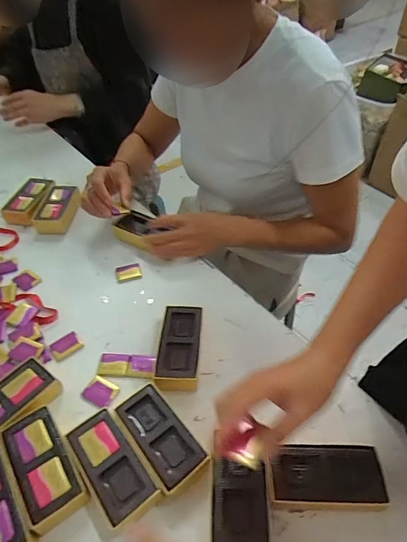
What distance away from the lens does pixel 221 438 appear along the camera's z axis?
0.33 meters

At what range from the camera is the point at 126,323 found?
0.56m

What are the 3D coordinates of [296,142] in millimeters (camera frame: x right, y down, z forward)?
(142, -197, 583)

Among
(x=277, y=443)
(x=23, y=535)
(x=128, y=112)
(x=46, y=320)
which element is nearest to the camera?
(x=277, y=443)

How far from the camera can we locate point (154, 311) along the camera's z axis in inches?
22.79

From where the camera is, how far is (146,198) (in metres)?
1.24

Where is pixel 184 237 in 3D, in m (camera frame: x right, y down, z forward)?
(-0.031, -0.055, 0.617)

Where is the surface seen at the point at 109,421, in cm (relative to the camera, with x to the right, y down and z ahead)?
(-10.5, 16.9, 42.7)

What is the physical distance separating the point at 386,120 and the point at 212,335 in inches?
68.38

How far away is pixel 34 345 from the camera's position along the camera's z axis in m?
0.53

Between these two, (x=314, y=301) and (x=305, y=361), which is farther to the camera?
(x=314, y=301)

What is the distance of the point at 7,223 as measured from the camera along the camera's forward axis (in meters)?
0.72

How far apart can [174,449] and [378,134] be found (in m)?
1.92

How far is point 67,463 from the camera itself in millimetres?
402

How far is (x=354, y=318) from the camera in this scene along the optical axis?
1.204 feet

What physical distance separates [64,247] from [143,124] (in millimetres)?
323

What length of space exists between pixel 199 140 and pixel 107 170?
0.540 ft

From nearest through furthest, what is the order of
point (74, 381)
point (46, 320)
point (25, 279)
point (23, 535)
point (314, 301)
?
point (23, 535)
point (74, 381)
point (46, 320)
point (25, 279)
point (314, 301)

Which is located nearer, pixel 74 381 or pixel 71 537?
pixel 71 537

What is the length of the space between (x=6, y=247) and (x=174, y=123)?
0.41m

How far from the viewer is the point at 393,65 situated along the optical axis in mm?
1862

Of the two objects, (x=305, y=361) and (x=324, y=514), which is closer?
(x=305, y=361)

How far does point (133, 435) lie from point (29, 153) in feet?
2.39
